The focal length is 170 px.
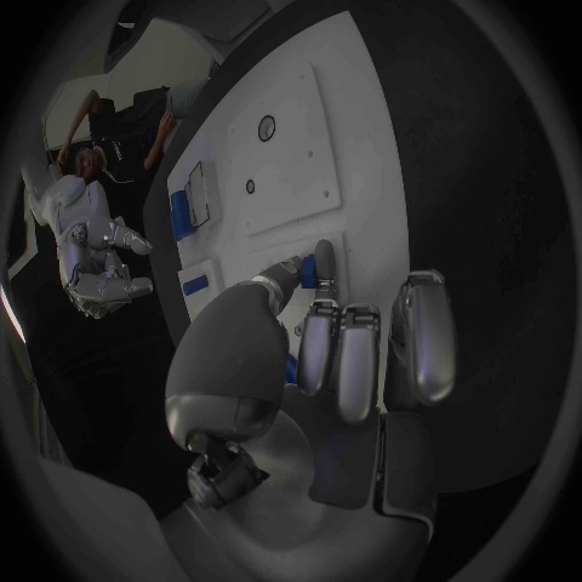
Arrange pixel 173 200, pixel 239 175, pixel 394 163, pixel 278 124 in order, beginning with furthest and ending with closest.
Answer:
pixel 173 200, pixel 239 175, pixel 278 124, pixel 394 163

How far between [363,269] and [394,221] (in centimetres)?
4.1

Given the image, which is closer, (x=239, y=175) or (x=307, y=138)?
(x=307, y=138)

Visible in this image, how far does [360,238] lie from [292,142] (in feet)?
0.292

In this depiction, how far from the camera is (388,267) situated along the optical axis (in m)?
0.120

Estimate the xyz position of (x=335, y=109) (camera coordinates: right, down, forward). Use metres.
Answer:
(0.035, -0.122, 0.104)

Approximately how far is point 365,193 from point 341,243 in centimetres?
3.8

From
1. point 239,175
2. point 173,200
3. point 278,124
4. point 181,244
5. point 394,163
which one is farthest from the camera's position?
point 181,244

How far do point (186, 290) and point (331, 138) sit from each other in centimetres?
23.2

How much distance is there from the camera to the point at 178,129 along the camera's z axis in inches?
8.87

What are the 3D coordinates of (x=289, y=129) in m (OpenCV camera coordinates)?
(-0.004, -0.116, 0.120)

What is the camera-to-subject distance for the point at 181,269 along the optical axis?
1.054 feet

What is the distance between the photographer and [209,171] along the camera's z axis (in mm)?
180

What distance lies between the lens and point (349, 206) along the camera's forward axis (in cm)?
12.3

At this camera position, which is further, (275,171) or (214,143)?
(214,143)

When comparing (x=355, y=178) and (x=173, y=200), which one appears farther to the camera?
(x=173, y=200)

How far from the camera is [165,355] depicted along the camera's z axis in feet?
3.441

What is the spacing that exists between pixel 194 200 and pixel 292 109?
17.3 cm

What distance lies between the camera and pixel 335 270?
0.130 m

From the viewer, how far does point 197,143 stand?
0.648 feet

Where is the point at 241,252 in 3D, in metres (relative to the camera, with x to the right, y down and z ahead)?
(-0.065, -0.039, 0.199)

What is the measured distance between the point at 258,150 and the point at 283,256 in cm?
9.1

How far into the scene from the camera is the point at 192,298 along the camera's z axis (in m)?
0.283
